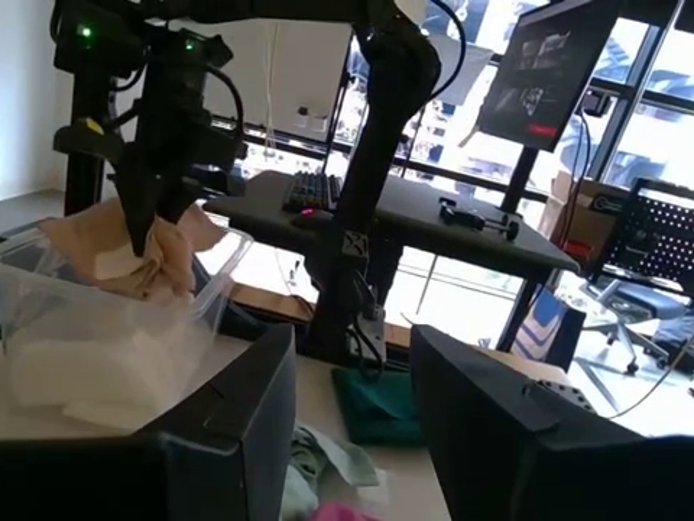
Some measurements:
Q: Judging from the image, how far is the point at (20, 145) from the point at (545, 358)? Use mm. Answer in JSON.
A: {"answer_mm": 3369}
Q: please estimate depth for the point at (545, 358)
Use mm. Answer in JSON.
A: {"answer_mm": 2484}
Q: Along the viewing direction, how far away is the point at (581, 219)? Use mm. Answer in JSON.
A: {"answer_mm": 2169}
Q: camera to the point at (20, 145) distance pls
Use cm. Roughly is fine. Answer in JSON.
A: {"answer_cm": 284}
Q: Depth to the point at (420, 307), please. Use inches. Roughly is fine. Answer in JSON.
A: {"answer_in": 124}
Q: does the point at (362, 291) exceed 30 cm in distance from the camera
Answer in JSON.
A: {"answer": true}
